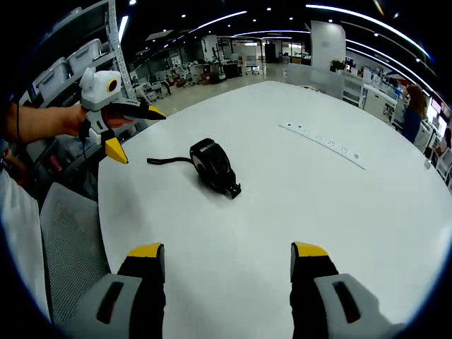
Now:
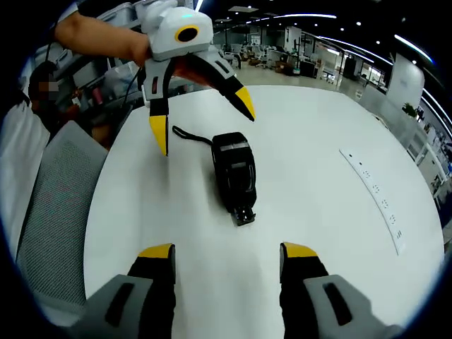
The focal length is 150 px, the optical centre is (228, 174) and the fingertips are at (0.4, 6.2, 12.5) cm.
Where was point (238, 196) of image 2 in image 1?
[224, 178]
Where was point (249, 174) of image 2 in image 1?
[225, 160]
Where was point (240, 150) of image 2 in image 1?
[213, 147]
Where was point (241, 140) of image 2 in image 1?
[210, 141]
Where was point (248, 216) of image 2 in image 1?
[236, 188]
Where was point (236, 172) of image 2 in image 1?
[217, 161]
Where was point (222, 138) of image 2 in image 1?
[198, 145]
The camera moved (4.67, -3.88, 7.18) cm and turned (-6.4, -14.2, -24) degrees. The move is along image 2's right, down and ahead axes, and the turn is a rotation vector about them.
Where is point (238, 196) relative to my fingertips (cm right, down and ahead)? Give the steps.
In image 1: (224, 178)
Lens distortion: small
Without the rotation = (224, 178) rotated by (6.4, 14.2, 24) degrees = (263, 167)
Disparity in y = 167 - 196 = -29 px
Pixels from centre = 167 - 174 = -7 px
Depth = (focal length × move down - pixels from centre × move ahead) / disparity = (150 × (-3.88) - (-7) × 7.18) / (-29) = (-582 - (-50.26)) / (-29) = -531.74 / (-29) = 18.3 cm
Right of the camera = (x - centre x) × depth / focal length = (238 - 228) × 18.3 / 150 = 1.2 cm
Down from the camera = (y - centre y) × depth / focal length = (196 - 174) × 18.3 / 150 = 2.7 cm
Offset = (right, down, depth) - fingertips = (1.2, 2.7, 18.3) - (0.4, 6.2, 12.5) = (0.8, -3.5, 5.8) cm
Would the fingertips close on that exact spot? no
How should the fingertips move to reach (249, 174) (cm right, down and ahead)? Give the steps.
In image 1: (225, 160)
Lens distortion: small
Without the rotation = (225, 160) rotated by (6.4, 14.2, 24) degrees = (272, 151)
Disparity in x = 272 - 249 = 23 px
Pixels from centre = 272 - 228 = 44 px
Depth = (focal length × move right - pixels from centre × move ahead) / disparity = (150 × 4.67 - 44 × 7.18) / 23 = (700.5 - 315.92) / 23 = 384.58 / 23 = 16.7 cm
Right of the camera = (x - centre x) × depth / focal length = (249 - 228) × 16.7 / 150 = 2.3 cm
Down from the camera = (y - centre y) × depth / focal length = (174 - 174) × 16.7 / 150 = 0.0 cm
Offset = (right, down, depth) - fingertips = (2.3, 0.0, 16.7) - (0.4, 6.2, 12.5) = (1.9, -6.2, 4.2) cm
Would the fingertips close on that exact spot? no
